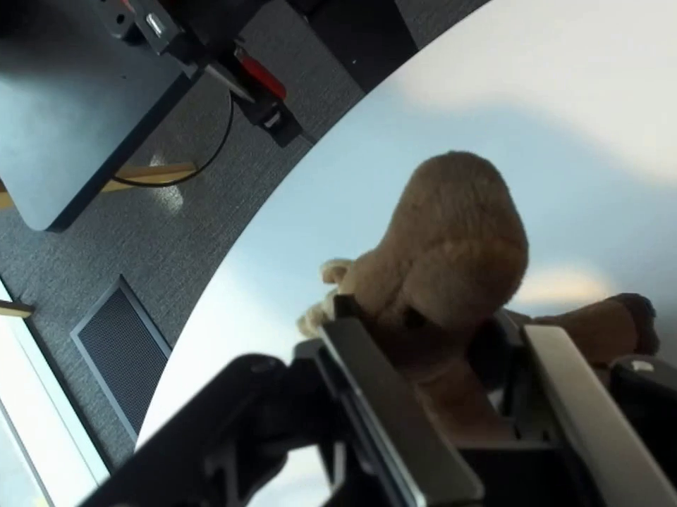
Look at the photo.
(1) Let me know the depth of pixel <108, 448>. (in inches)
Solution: roughly 50 in
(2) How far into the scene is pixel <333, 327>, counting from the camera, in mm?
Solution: roughly 133 mm
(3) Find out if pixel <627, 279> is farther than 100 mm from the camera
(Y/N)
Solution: Y
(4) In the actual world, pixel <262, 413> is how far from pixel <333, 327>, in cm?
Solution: roughly 4 cm
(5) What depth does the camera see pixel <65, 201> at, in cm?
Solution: roughly 35 cm
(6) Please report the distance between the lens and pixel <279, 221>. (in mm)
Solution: roughly 351 mm
